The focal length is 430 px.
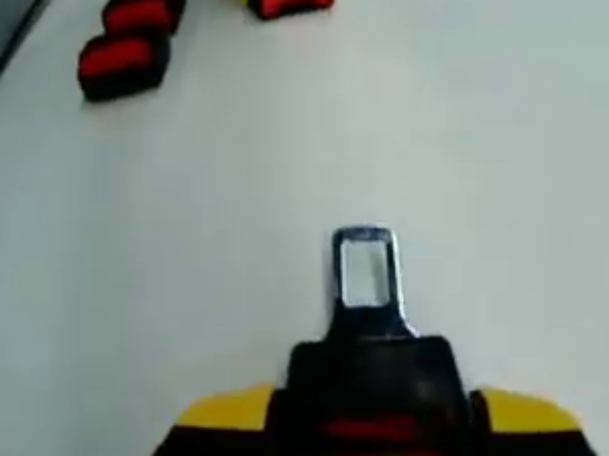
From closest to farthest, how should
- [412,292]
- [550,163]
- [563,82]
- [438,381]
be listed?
1. [438,381]
2. [412,292]
3. [550,163]
4. [563,82]

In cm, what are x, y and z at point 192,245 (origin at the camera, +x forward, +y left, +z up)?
(16.9, 4.5, -0.7)

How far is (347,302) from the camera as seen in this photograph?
0.472 feet

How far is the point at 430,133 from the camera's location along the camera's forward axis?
18.6 cm

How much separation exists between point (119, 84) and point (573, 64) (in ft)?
0.855

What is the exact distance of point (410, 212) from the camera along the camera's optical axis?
165 millimetres

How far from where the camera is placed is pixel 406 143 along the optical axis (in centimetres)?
18.4

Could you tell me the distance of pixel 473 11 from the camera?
240 mm

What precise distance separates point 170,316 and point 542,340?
0.135 meters

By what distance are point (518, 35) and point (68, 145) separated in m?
0.273

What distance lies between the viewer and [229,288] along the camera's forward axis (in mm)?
157

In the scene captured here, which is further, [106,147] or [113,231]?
[106,147]

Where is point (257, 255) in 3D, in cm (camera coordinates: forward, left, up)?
(16.3, 1.8, -1.0)

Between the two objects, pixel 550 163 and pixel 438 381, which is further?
pixel 550 163

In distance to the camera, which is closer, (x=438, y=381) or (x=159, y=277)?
(x=438, y=381)

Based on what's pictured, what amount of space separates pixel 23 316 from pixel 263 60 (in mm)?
181

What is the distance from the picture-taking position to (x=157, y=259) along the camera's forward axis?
0.167 meters

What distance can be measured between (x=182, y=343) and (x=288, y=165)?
3.37 inches

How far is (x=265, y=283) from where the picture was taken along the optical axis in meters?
0.156

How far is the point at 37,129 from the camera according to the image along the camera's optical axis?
8.87 inches

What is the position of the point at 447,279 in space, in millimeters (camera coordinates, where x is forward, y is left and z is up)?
(148, -51, -19)

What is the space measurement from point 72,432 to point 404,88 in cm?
21.4

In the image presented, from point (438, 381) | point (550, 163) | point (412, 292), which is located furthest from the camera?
point (550, 163)
